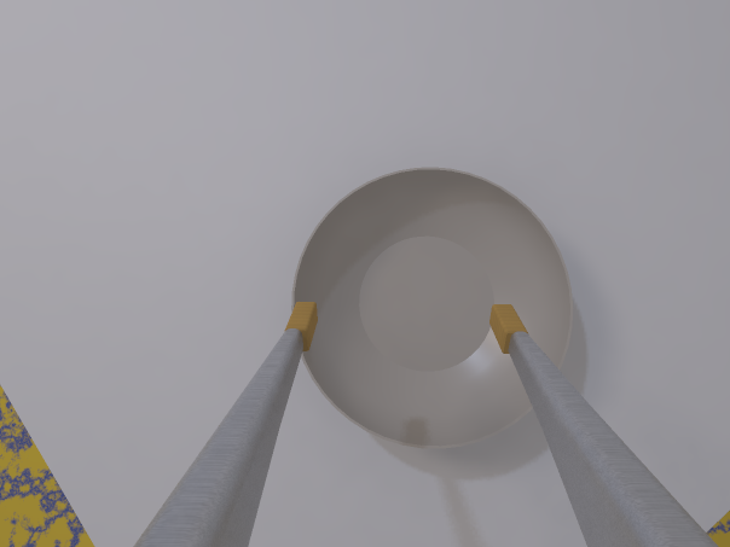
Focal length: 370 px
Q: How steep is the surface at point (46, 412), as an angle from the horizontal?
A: ~0°.
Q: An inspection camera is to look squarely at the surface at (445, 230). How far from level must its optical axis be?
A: ~62°.
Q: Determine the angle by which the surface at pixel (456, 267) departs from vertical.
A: ~90°.
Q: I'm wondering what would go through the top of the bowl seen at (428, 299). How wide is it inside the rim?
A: ~184 mm.
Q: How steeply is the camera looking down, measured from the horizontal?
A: ~80°.
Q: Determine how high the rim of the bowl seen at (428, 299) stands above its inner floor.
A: ~42 mm.
